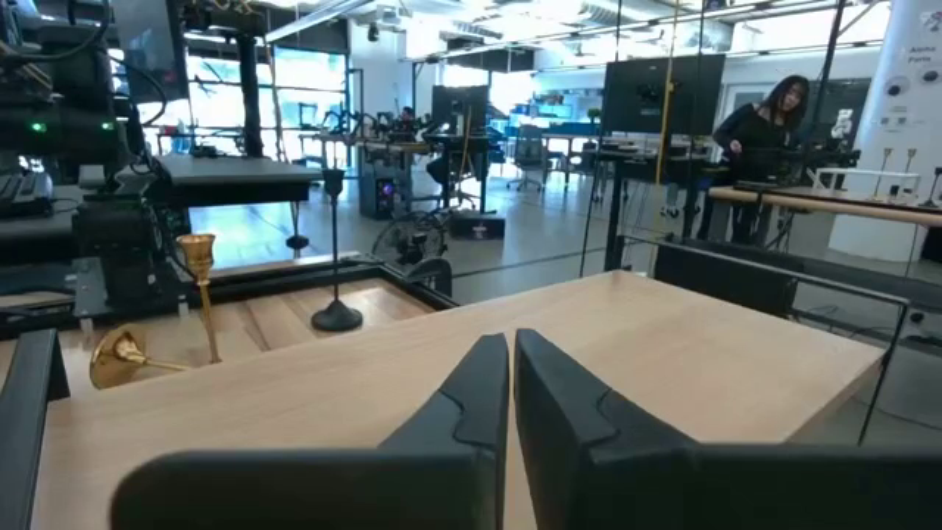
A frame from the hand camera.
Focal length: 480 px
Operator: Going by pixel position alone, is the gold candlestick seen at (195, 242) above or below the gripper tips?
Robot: Above.
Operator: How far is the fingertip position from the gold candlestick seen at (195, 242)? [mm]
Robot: Approx. 416 millimetres.
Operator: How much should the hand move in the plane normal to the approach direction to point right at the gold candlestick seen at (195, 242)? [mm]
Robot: Left by 259 millimetres, then down by 75 millimetres.
